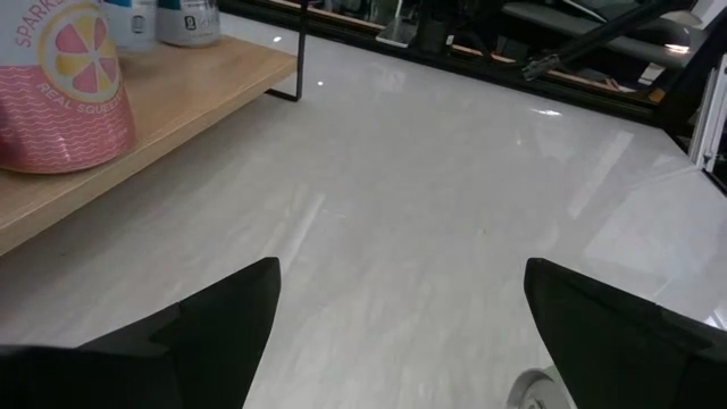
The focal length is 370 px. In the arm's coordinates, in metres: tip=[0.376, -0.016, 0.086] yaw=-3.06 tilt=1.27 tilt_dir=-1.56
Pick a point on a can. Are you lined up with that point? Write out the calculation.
Can: at (66, 123)
Going straight down, the gripper lands: below the picture
Gap right in the picture ≈ -0.143 m
Gap up in the picture ≈ 0.076 m
Picture right, in the arm's axes = (cos(yaw), sin(yaw)) = (cos(-3.06), sin(-3.06)) = (-0.997, -0.082)
Picture up, in the arm's axes = (-sin(yaw), cos(yaw)) = (0.082, -0.997)
Move = gap right × picture right + gap up × picture up = -0.143 × (-0.997, -0.082) + 0.076 × (0.082, -0.997) = (0.149, -0.064) m
Target = tip + move = (0.376, -0.016) + (0.149, -0.064) = (0.525, -0.080) m
Length of the move = √(0.149² + (-0.064)²) = 0.162 m
Lined up (within 0.02 m)? 0.162 ≥ 0.02, so no
